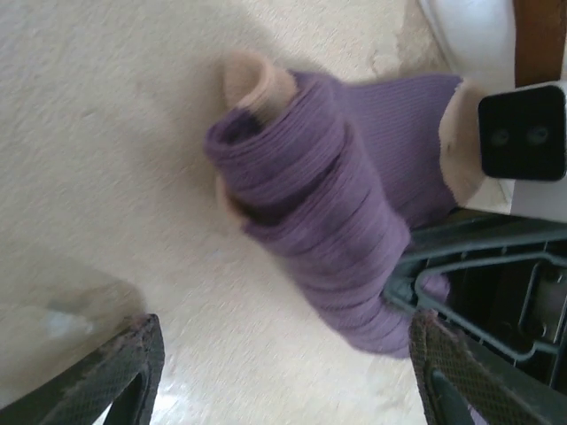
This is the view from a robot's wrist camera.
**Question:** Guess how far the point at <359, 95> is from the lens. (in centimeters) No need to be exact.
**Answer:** About 15 centimeters.

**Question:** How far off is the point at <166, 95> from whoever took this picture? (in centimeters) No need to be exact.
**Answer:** About 10 centimeters.

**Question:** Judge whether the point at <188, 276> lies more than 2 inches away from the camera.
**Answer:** Yep.

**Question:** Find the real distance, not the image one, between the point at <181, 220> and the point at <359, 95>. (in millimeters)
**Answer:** About 96 millimeters.

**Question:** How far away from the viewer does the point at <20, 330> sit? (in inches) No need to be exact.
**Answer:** About 3 inches.

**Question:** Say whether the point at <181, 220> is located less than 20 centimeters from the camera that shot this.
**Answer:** Yep.

